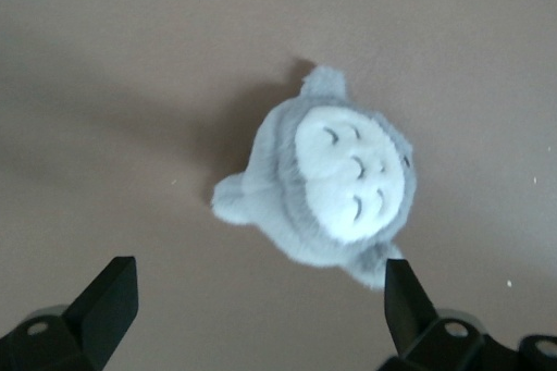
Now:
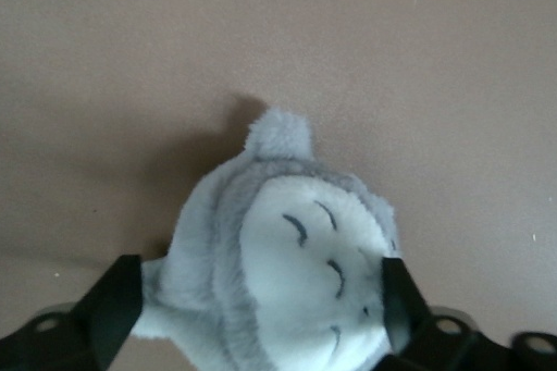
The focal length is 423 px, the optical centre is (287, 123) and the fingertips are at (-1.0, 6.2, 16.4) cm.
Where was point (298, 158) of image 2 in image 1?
[336, 97]
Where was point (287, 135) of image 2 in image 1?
[328, 82]
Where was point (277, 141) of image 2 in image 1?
[321, 86]
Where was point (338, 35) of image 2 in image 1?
[369, 15]
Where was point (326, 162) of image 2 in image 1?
[358, 105]
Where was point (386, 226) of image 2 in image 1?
[399, 145]
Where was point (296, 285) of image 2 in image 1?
[331, 169]
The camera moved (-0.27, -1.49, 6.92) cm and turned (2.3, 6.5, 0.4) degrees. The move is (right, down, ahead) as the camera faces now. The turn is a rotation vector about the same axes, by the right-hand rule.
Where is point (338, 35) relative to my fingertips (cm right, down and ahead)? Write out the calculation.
In image 1: (369, 15)
Lens distortion: small
Without the rotation = (369, 15) rotated by (-2.3, -6.5, -0.4) degrees = (319, 34)
Disparity in x = 319 - 338 = -19 px
Pixels from centre = 319 - 287 = 32 px
Depth = (focal length · move right - pixels from centre · move ahead) / disparity = (423 · (-0.27) - 32 · 6.92) / (-19) = (-114.21 - 221.44) / (-19) = -335.65 / (-19) = 17.7 cm
Right of the camera = (x - centre x) · depth / focal length = (338 - 287) · 17.7 / 423 = 2.1 cm
Down from the camera = (y - centre y) · depth / focal length = (35 - 123) · 17.7 / 423 = -3.7 cm
Offset = (right, down, depth) - fingertips = (2.1, -3.7, 17.7) - (-1.0, 6.2, 16.4) = (3.1, -9.9, 1.3) cm
Between the fingers? no
